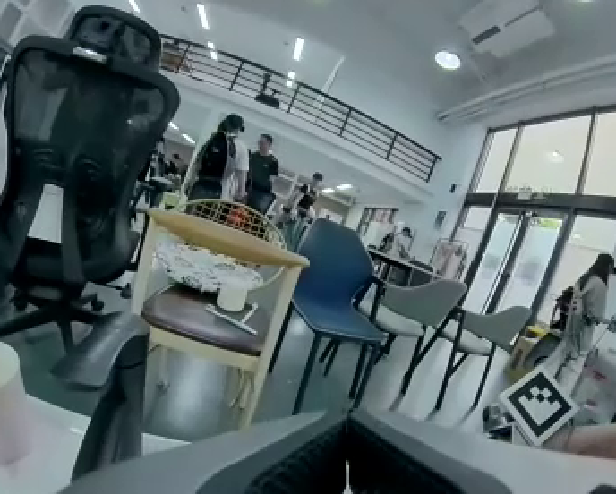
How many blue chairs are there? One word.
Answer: One
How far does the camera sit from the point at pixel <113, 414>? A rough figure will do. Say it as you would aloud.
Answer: sixteen centimetres
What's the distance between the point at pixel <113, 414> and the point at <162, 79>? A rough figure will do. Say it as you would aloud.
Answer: eighty-one centimetres
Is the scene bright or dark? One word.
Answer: Bright
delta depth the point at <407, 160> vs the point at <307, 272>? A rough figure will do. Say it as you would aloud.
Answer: four hundred seventy-seven centimetres
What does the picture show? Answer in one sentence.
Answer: A tilted view of a bright indoor space with assorted chairs in front, people standing behind them, a railed upper level and large windows.
